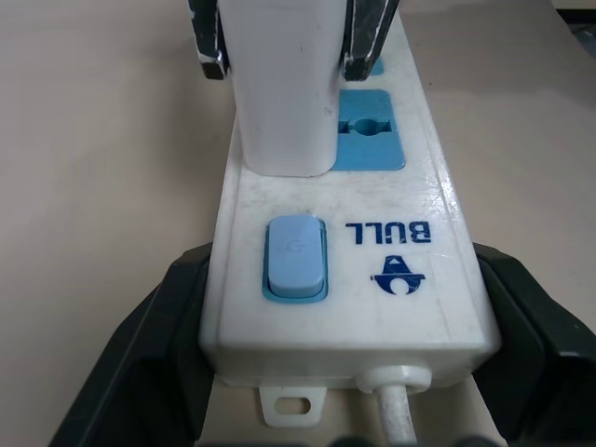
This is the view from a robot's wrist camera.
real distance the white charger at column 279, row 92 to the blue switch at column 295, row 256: 1.3 in
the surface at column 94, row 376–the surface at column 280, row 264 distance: 1.4 in
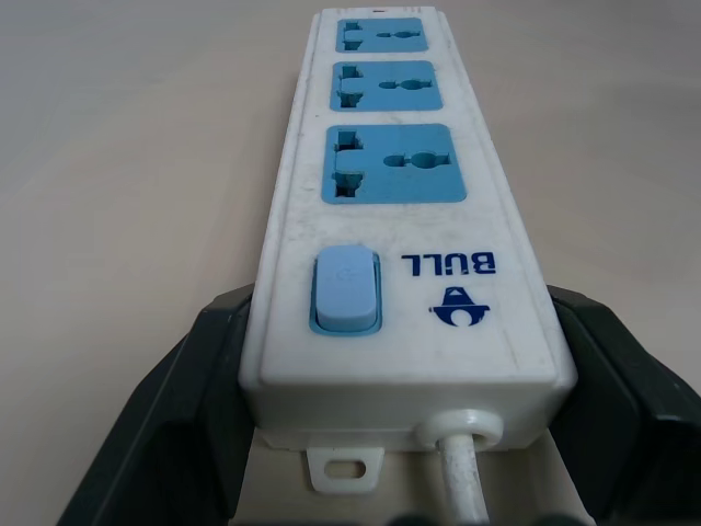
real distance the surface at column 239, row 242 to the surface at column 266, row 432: 2.7 in
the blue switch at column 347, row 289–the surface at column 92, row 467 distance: 1.7 in
